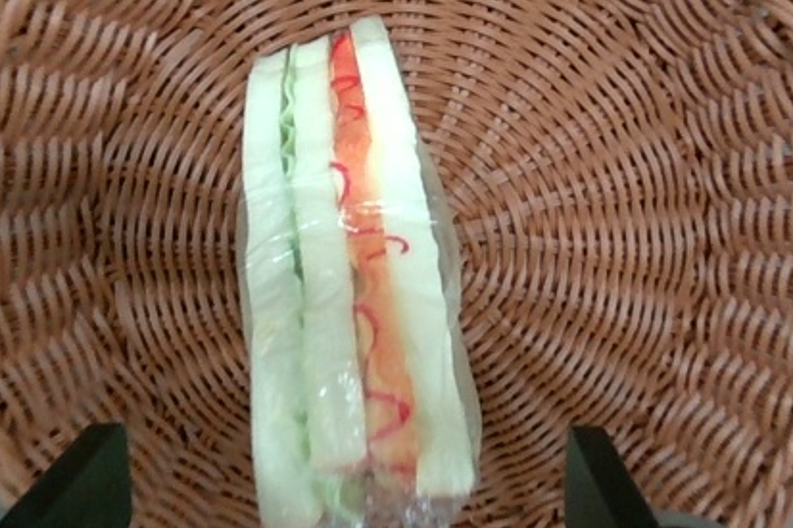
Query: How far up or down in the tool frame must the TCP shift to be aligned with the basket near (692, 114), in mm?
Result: Up by 65 millimeters
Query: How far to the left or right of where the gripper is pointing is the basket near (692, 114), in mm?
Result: Right by 111 millimeters
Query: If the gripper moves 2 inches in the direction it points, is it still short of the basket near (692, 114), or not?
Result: Yep
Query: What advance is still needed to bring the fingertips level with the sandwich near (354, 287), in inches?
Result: About 0.7 inches
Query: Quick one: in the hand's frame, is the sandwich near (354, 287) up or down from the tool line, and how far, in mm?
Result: Up by 30 millimeters
